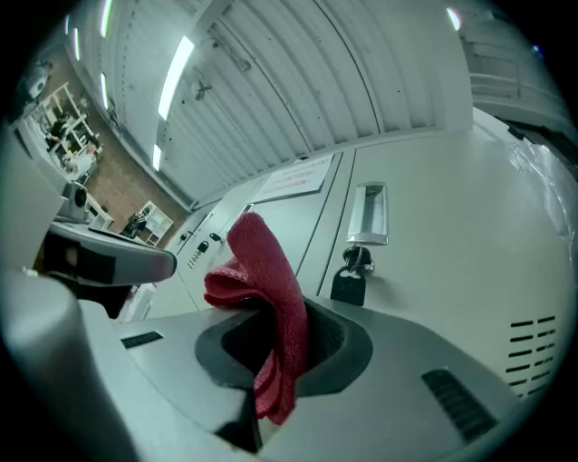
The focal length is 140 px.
larger camera distance the cloth seen at (268, 275) or the spot at pixel (208, 150)	the spot at pixel (208, 150)
distance the spot at pixel (208, 150) to the cloth seen at (268, 275)	2.7 m
the spot at pixel (181, 221) distance to camera	4.0 m
camera-to-spot at pixel (191, 178) distance	3.0 m
closer: the spot at pixel (189, 194) or the spot at pixel (315, 203)	the spot at pixel (315, 203)
the spot at pixel (351, 112) observed depth	0.9 m
